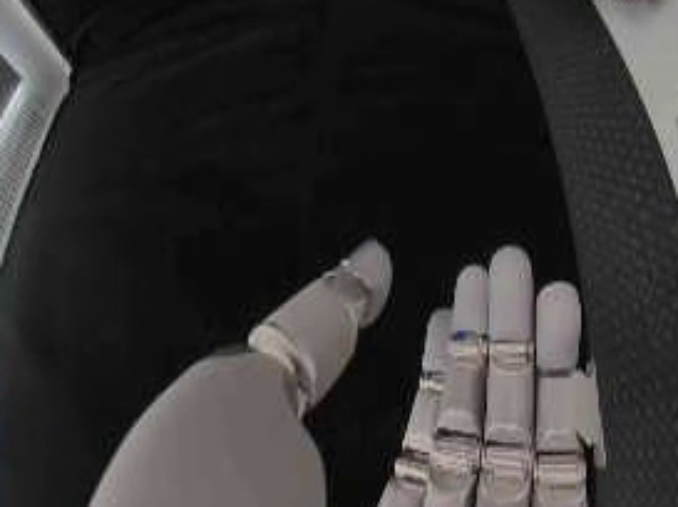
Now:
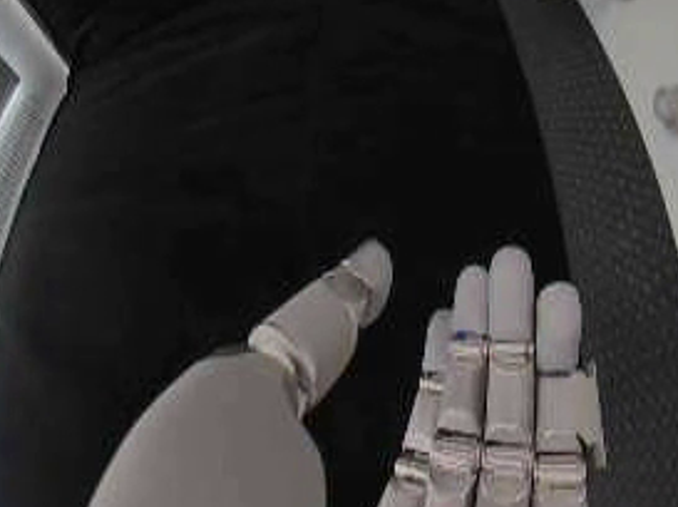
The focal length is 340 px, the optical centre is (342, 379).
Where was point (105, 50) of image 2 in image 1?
[105, 50]
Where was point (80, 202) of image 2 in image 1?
[81, 202]
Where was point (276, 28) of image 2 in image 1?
[279, 26]
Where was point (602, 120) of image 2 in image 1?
[617, 129]
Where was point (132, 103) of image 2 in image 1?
[134, 101]
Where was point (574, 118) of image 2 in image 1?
[587, 124]
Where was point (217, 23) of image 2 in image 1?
[219, 21]
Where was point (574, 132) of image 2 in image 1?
[587, 140]
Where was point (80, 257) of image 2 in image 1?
[81, 258]
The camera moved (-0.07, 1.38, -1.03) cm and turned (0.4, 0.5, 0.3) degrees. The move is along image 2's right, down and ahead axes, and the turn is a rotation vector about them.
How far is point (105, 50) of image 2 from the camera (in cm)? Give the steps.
Match in image 1: (105, 50)
Lens distortion: too large to triangulate
Estimated depth ≈ 108.5 cm
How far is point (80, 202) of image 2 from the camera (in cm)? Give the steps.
Match in image 1: (81, 202)
Lens distortion: too large to triangulate
Estimated depth ≈ 88.8 cm
